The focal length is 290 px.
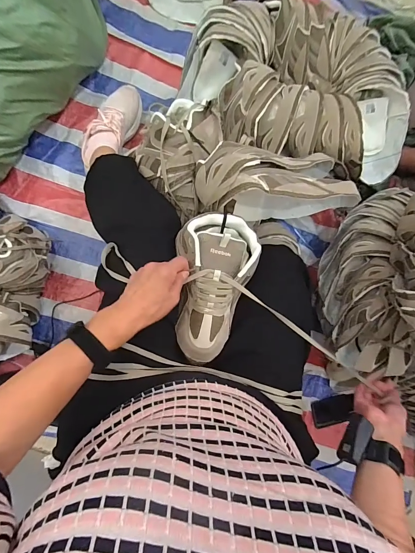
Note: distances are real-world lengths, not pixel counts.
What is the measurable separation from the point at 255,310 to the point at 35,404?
13.89 inches

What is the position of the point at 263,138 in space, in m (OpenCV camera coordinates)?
(0.122, -0.301, 0.650)

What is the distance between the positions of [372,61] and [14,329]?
0.976 metres

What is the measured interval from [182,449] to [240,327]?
11.77 inches

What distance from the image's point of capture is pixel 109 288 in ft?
1.571

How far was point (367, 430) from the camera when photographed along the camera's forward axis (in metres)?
0.441

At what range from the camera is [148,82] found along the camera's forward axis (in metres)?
0.880

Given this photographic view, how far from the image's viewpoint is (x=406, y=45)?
0.848 metres

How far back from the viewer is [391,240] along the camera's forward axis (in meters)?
0.672

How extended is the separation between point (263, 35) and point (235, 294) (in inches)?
22.34

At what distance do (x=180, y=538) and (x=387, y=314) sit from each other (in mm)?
650

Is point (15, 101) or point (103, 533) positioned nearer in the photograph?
point (103, 533)

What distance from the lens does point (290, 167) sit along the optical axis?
465 mm

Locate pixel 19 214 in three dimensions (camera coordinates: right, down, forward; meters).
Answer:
(-0.490, -0.161, 0.761)

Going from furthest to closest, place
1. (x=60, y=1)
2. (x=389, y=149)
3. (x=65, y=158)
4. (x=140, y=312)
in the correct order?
(x=65, y=158) → (x=389, y=149) → (x=60, y=1) → (x=140, y=312)

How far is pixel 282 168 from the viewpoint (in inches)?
18.34

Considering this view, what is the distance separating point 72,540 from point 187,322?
0.334 m

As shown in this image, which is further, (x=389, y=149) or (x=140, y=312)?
(x=389, y=149)

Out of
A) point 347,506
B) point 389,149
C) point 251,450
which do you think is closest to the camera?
point 347,506

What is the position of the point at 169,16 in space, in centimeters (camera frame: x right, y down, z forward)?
(-11.3, -77.3, 89.2)

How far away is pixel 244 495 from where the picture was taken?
207 mm

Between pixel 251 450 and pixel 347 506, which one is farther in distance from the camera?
pixel 251 450

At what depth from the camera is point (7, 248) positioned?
1.941ft
